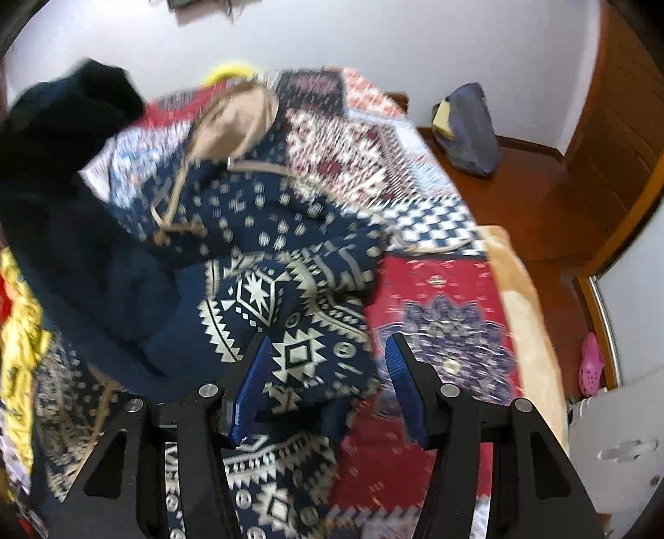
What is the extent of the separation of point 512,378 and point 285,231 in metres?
0.223

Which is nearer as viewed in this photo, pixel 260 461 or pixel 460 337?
pixel 260 461

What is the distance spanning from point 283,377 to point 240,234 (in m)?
0.129

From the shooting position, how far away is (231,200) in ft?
0.780

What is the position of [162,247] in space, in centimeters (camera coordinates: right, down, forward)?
(-16.4, -2.3, 21.4)

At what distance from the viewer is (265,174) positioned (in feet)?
0.855

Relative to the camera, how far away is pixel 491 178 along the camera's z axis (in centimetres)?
106.4

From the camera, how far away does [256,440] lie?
135 millimetres

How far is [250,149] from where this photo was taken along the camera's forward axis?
30.4 centimetres

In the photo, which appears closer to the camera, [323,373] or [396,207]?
[323,373]

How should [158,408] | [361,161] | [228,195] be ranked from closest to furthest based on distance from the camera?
1. [158,408]
2. [228,195]
3. [361,161]

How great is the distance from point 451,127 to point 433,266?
1.112 metres

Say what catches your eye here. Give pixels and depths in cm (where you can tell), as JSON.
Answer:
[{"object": "navy patterned hoodie", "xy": [266, 266]}, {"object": "bed", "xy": [439, 292], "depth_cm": 19.3}]

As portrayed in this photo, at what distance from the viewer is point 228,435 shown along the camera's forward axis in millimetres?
59

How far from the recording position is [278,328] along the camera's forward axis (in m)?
0.167

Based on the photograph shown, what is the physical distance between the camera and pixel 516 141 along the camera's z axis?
1.170m

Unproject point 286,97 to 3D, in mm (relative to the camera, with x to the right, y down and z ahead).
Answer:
(-78, -300, 379)

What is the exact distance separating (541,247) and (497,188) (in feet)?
1.189
